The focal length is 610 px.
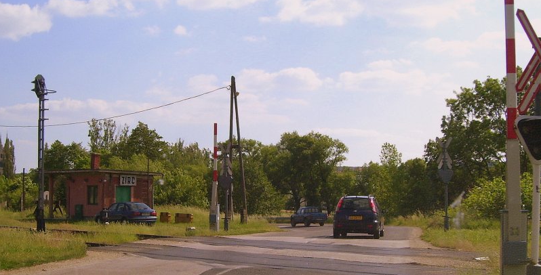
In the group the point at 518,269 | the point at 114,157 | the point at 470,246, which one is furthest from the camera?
the point at 114,157

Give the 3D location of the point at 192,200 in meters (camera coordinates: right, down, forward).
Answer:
(-6.99, 5.71, 54.74)

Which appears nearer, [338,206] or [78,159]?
[338,206]

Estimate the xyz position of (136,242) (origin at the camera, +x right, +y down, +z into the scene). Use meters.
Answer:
(-4.31, 3.37, 19.50)

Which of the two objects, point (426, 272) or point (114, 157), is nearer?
point (426, 272)

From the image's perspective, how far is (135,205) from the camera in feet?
103

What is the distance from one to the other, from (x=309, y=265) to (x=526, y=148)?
6688mm

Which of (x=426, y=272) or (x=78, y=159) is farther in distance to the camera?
(x=78, y=159)

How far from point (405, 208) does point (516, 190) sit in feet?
186

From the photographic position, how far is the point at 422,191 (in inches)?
2535

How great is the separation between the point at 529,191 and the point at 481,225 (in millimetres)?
2965

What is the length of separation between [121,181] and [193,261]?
26.4 meters

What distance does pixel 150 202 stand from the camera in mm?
41939

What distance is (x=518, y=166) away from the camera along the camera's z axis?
835 centimetres

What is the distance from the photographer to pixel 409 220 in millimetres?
44562

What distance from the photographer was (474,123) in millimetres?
57613

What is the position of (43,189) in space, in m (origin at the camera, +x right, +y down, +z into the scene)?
(-9.47, 2.16, 25.08)

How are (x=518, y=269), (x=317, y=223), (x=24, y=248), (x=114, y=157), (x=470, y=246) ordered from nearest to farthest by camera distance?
1. (x=518, y=269)
2. (x=24, y=248)
3. (x=470, y=246)
4. (x=317, y=223)
5. (x=114, y=157)

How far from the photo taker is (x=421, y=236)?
2565cm

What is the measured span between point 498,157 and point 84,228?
4224cm

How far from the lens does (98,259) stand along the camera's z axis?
45.6 feet

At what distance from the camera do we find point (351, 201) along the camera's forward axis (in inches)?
950

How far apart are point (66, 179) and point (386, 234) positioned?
22.1 m
